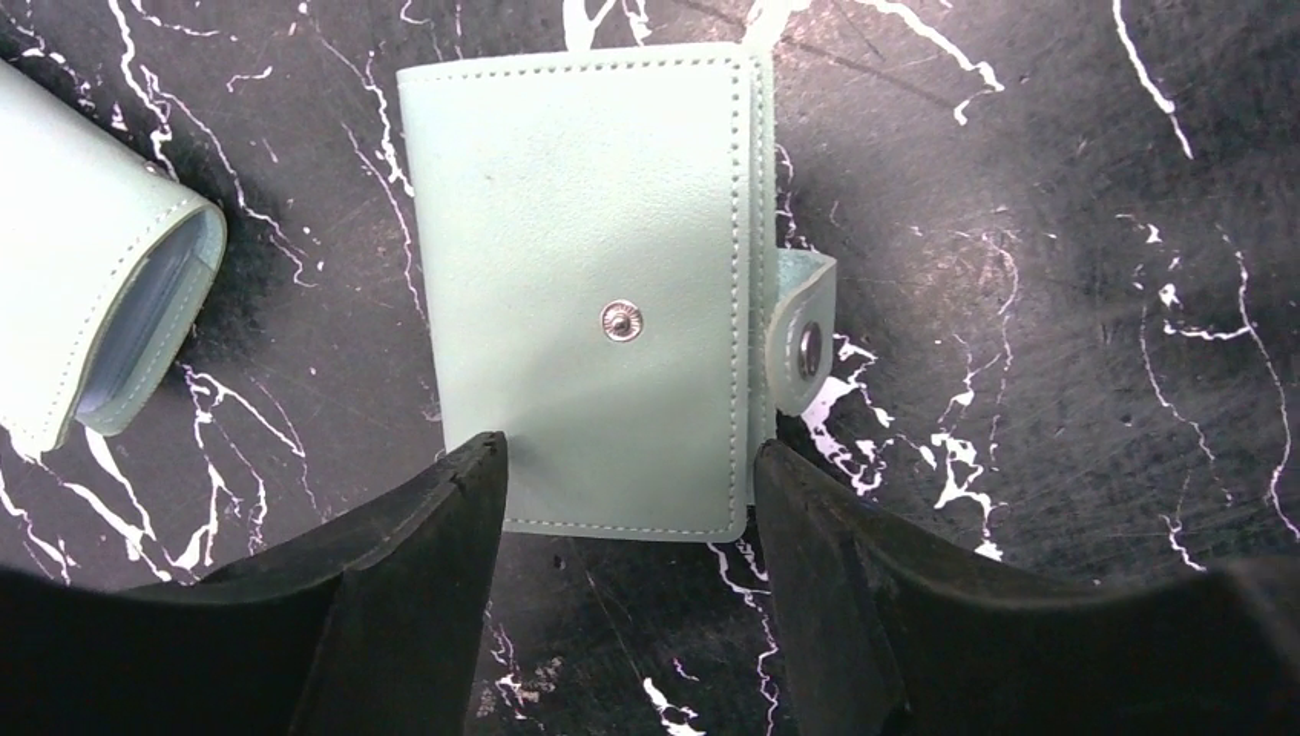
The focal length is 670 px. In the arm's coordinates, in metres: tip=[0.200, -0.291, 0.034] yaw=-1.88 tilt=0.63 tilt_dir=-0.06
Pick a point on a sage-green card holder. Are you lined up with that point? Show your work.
Sage-green card holder: pixel (629, 321)
Spot straight below the gripper: (627, 453)
Offset right in the image ~ 0.002 m
Offset up in the image ~ 0.031 m
Image right, in the arm's axes = (cos(yaw), sin(yaw)) = (cos(-1.88), sin(-1.88)) = (-0.304, -0.953)
Image up, in the arm's axes = (-sin(yaw), cos(yaw)) = (0.953, -0.304)
Move = offset right * image right + offset up * image up = 0.002 * (-0.304, -0.953) + 0.031 * (0.953, -0.304) = (0.029, -0.011) m
Target = tip + move = (0.200, -0.291) + (0.029, -0.011) = (0.229, -0.302) m
Distance to move = sqrt(0.029**2 + (-0.011)**2) = 0.031 m
Lined up (within 0.02 m)? 0.031 >= 0.02, so no
